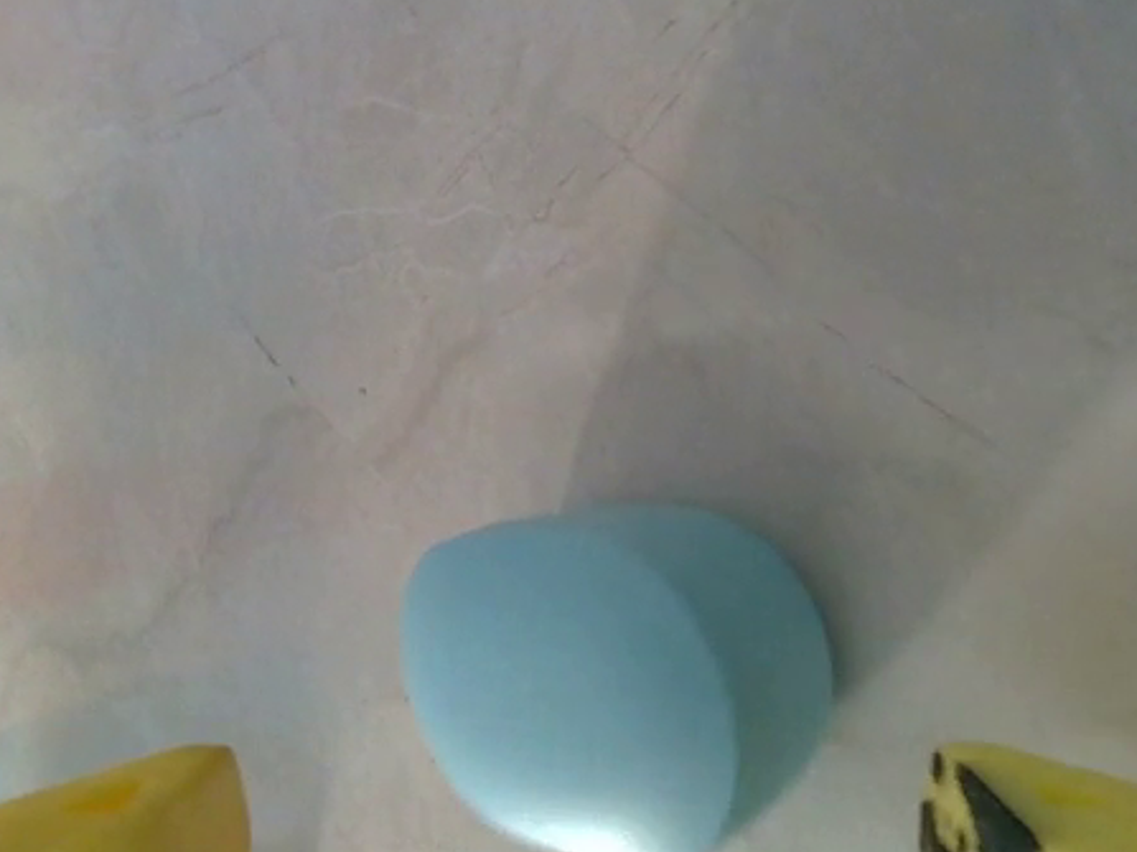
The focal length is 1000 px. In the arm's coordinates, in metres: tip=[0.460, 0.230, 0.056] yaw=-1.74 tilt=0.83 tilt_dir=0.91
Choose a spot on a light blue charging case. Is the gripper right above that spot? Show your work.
Light blue charging case: at (616, 685)
Where the gripper would land: (689, 742)
Gap right in the image ≈ -0.009 m
Gap up in the image ≈ 0.004 m
Image right, in the arm's axes = (cos(yaw), sin(yaw)) = (cos(-1.74), sin(-1.74)) = (-0.168, -0.986)
Image up, in the arm's axes = (-sin(yaw), cos(yaw)) = (0.986, -0.168)
Move = gap right × image right + gap up × image up = -0.009 × (-0.168, -0.986) + 0.004 × (0.986, -0.168) = (0.005, 0.008) m
Goal = tip + move = (0.460, 0.230) + (0.005, 0.008) = (0.465, 0.238) m
Distance to move = √(0.005² + 0.008²) = 0.009 m
Lined up (within 0.02 m)? 0.009 < 0.02, so yes
